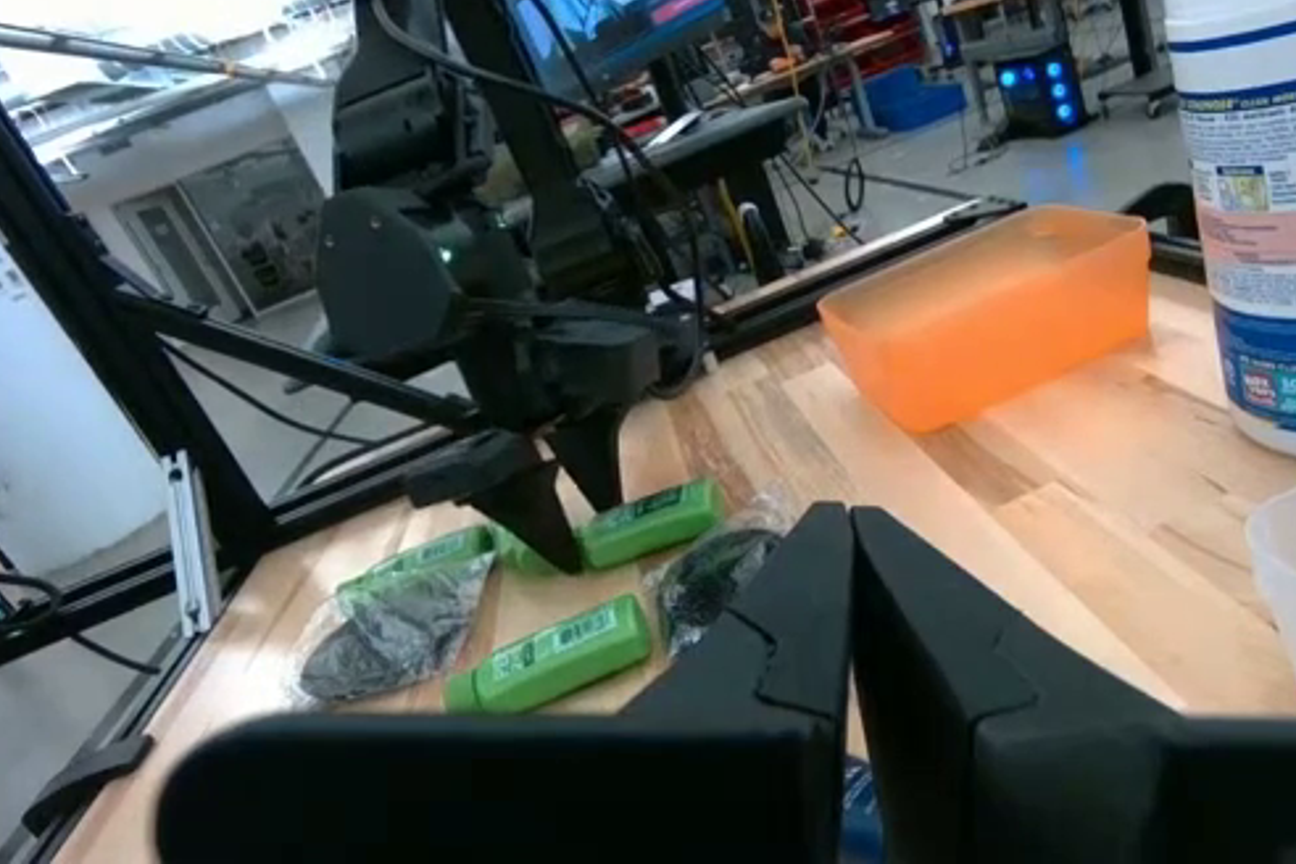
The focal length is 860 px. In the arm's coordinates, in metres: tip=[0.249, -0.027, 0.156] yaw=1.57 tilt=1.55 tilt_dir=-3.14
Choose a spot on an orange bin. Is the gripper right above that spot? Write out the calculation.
Orange bin: pixel (1015, 301)
Spot straight below the gripper: below the picture
Gap right in the picture ≈ 0.095 m
Gap up in the picture ≈ 0.363 m
Picture right, in the arm's axes = (cos(yaw), sin(yaw)) = (cos(1.57), sin(1.57)) = (0.001, 1.000)
Picture up, in the arm's axes = (-sin(yaw), cos(yaw)) = (-1.000, 0.001)
Move = gap right × picture right + gap up × picture up = 0.095 × (0.001, 1.000) + 0.363 × (-1.000, 0.001) = (-0.363, 0.095) m
Goal = tip + move = (0.249, -0.027) + (-0.363, 0.095) = (-0.114, 0.068) m
Length of the move = √((-0.363)² + 0.095²) = 0.375 m
Lined up (within 0.02 m)? 0.375 ≥ 0.02, so no
